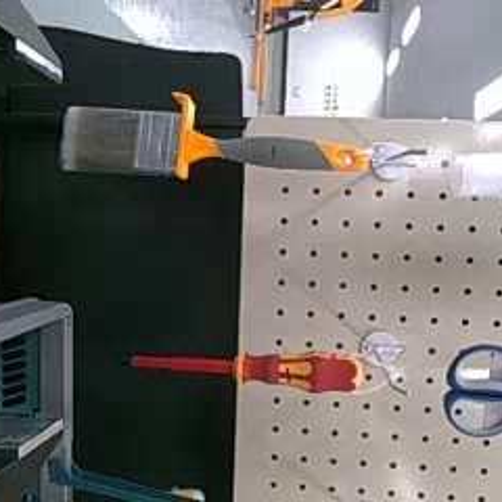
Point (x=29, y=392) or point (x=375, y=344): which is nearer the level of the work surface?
Point (x=375, y=344) is lower.

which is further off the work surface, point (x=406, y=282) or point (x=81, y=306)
It's point (x=406, y=282).

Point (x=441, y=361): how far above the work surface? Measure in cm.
It's 2.1 cm up.

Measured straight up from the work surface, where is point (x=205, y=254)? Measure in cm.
It's 0.0 cm up.

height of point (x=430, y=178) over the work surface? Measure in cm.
It's 2.5 cm up.

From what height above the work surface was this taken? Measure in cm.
The camera is at 44.9 cm.

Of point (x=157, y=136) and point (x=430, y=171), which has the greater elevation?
It's point (x=157, y=136).

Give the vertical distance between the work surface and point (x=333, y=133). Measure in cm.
Its height is 2.5 cm.

